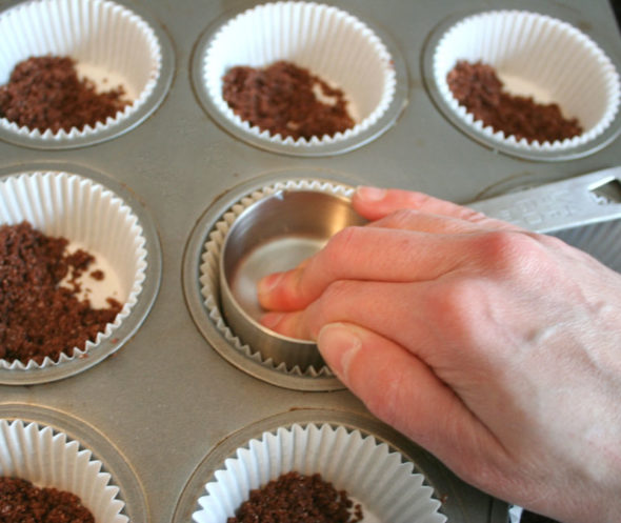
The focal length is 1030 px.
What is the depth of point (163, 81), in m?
0.38
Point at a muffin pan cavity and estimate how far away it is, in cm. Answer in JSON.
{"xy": [254, 256], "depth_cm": 36.2}
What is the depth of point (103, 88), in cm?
40.3
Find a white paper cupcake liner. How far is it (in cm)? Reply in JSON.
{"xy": [214, 268], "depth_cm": 34.2}
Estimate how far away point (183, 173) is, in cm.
35.7
